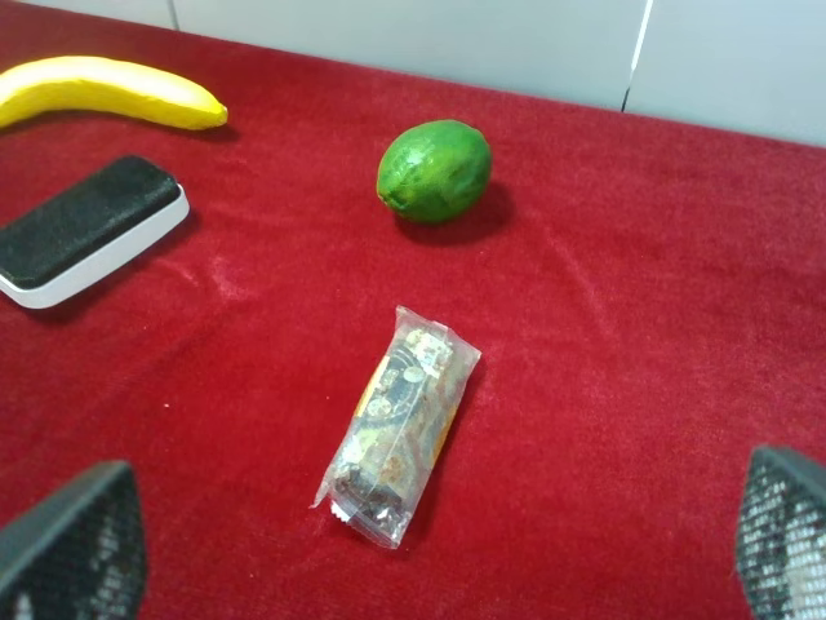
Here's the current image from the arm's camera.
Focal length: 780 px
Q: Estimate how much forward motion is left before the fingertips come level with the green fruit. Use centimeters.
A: Along the gripper's pointing direction, the green fruit lies ahead of the fingertips by 40.8 cm.
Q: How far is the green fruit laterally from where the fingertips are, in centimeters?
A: The arm's lateral step to align the jaws with the green fruit is 2.2 cm right.
